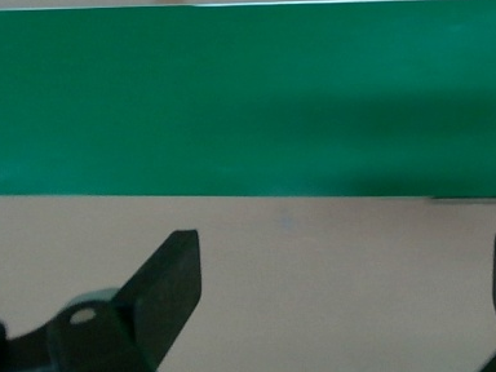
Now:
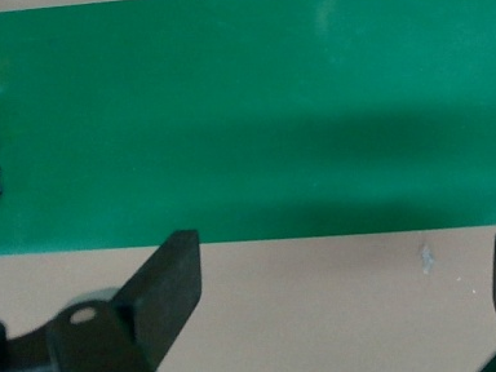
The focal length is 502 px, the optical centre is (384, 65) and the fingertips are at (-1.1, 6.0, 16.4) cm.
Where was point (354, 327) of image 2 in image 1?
[233, 270]
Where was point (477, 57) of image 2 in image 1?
[302, 70]
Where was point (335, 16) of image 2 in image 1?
[210, 31]
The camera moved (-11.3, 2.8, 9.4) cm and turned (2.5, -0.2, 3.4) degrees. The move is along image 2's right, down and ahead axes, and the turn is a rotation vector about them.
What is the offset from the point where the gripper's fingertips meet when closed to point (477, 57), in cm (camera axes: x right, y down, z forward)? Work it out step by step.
In image 1: (302, 70)
Lens distortion: small
With the camera's turn undone = (302, 70) rotated by (-2.5, 0.2, -3.4) degrees = (305, 97)
Shift in x = 305 - 477 = -172 px
Pixels from centre = 305 - 384 = -79 px
Depth = (focal length × move right - pixels from centre × move ahead) / shift = (502 × (-11.3) - (-79) × 9.4) / (-172) = (-5672.6 - (-742.6)) / (-172) = -4930 / (-172) = 28.7 cm
Right of the camera = (x - centre x) × depth / focal length = (477 - 384) × 28.7 / 502 = 5.3 cm
Down from the camera = (y - centre y) × depth / focal length = (57 - 65) × 28.7 / 502 = -0.5 cm
Offset = (right, down, depth) - fingertips = (5.3, -0.5, 28.7) - (-1.1, 6.0, 16.4) = (6.4, -6.5, 12.3) cm
Between the fingers? no
